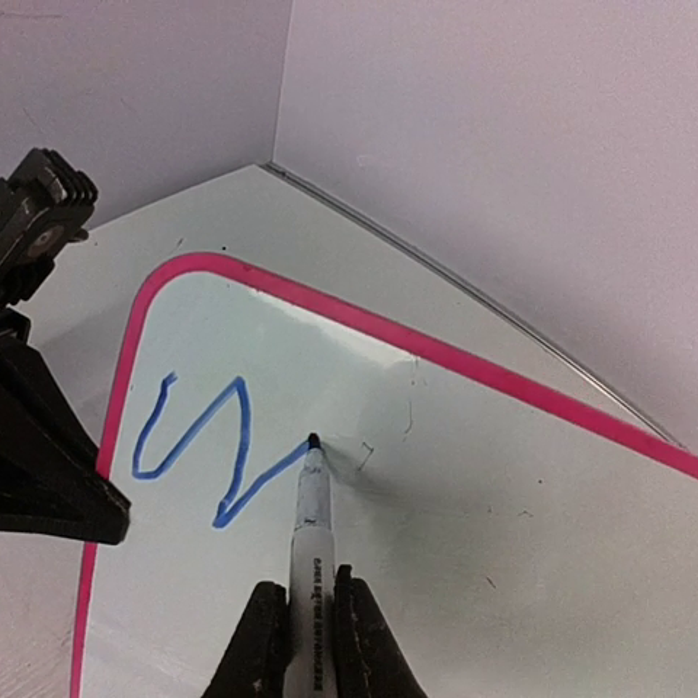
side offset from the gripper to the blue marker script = Left by 3 cm.
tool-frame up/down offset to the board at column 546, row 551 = Down by 2 cm.
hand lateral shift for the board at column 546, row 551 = Right by 7 cm.
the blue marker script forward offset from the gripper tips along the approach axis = 5 cm.
